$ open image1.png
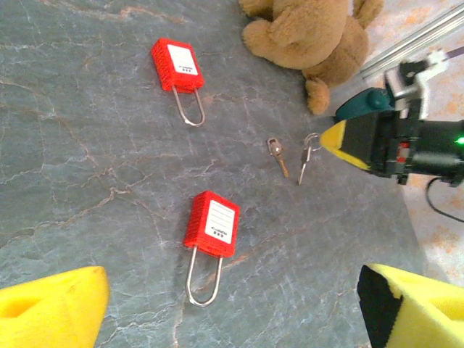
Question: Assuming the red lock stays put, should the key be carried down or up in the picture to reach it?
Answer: Down.

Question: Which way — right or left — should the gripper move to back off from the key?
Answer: Left.

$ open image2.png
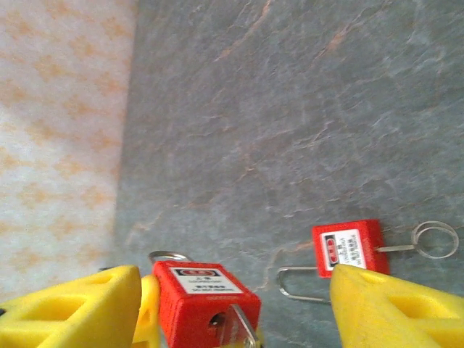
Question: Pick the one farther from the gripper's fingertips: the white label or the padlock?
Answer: The white label.

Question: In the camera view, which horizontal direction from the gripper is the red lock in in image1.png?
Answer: Left.

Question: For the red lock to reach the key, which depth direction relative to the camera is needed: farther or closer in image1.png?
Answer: Farther.

